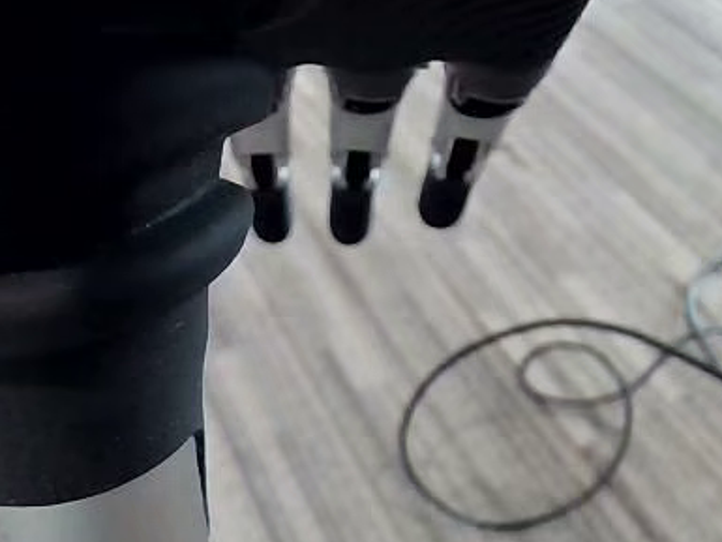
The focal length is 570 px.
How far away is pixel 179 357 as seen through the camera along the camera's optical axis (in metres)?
0.064

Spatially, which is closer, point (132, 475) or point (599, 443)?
point (132, 475)

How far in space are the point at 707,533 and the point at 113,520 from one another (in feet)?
1.883

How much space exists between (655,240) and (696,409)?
21.6 centimetres

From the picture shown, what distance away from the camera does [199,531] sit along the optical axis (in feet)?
0.248

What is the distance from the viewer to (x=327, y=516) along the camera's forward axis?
0.503m

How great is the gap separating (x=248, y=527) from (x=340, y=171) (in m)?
0.430

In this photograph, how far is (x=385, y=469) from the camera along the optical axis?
0.530m

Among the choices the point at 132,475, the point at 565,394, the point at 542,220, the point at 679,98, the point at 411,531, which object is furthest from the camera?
the point at 679,98

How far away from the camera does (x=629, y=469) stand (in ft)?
1.730

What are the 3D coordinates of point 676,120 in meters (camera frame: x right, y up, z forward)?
(0.434, 0.206, 0.805)

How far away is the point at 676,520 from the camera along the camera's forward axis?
497 millimetres

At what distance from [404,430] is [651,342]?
0.929 ft

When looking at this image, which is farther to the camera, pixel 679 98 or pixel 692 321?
pixel 679 98

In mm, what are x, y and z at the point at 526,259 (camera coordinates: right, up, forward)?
(195, 13, 678)

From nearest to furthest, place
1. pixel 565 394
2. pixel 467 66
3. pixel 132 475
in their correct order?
1. pixel 132 475
2. pixel 467 66
3. pixel 565 394

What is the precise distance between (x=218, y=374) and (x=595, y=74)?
27.22 inches

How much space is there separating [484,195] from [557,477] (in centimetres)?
36.0

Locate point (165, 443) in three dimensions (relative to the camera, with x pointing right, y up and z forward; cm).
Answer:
(-2.3, -2.1, 6.7)

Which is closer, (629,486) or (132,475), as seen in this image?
(132,475)

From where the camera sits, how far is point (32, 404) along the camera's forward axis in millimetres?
55

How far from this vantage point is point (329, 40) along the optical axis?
0.071 metres

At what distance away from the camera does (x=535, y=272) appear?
2.186 feet
